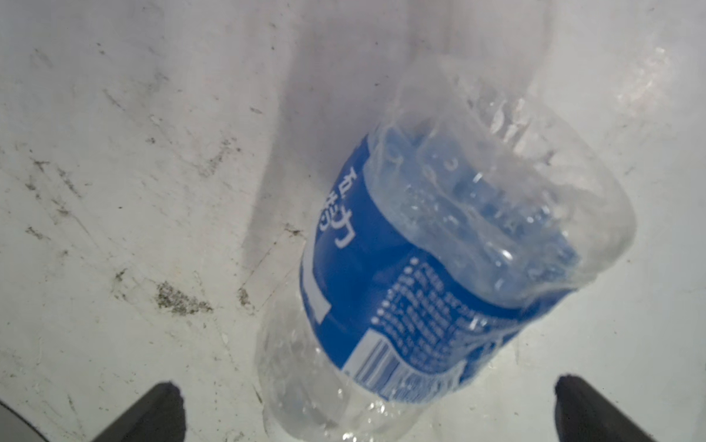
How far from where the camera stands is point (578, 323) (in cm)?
16.7

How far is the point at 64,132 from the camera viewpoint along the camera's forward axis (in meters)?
0.16

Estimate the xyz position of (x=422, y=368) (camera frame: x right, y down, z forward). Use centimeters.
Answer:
(1.7, 3.2, 9.8)

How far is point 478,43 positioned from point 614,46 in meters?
0.04

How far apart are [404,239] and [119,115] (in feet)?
0.43

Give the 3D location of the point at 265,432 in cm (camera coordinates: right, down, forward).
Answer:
(-4.6, 10.2, 22.3)

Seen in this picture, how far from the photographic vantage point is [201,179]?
0.537 ft

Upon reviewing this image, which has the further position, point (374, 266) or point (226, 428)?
point (226, 428)

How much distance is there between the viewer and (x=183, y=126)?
155mm

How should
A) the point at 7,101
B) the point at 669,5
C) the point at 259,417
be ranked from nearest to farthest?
the point at 669,5 → the point at 7,101 → the point at 259,417

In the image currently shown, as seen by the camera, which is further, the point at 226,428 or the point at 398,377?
the point at 226,428

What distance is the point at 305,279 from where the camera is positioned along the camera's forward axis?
0.12 meters

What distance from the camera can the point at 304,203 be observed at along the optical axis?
0.16m

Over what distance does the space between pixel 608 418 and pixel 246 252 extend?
138 millimetres

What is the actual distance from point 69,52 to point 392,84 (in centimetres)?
12.4

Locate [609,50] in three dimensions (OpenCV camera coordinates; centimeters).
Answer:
(8.3, -5.2, 12.1)

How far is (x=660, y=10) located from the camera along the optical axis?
11.4cm

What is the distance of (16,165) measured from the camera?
0.574 ft

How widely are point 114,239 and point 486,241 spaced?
0.552 feet

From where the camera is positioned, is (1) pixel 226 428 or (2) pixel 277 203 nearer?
(2) pixel 277 203

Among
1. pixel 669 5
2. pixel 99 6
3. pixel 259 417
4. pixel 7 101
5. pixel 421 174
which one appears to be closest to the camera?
pixel 421 174

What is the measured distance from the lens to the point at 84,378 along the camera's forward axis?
0.747 ft

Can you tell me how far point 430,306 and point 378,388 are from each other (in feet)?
0.10
